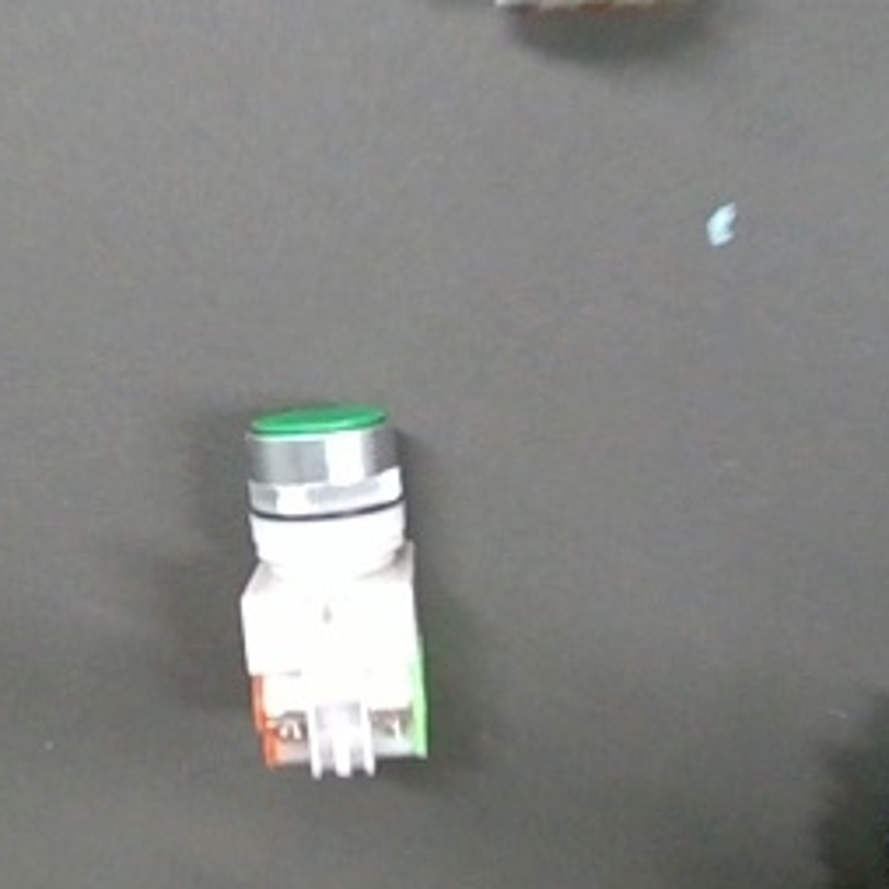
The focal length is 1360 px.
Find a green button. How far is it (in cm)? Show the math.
Pixel: (334, 593)
Edge pixels: (241, 599), (415, 584)
Apparent size = √((415 - 241)² + (599 - 584)²) = 175 px
Real size ≈ 3.1 cm
Distance = focal length · real size / apparent size = 1360 · 3.1 / 175 = 24.1 cm
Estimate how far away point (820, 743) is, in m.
0.278
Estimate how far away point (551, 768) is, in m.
0.280
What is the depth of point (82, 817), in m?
0.284
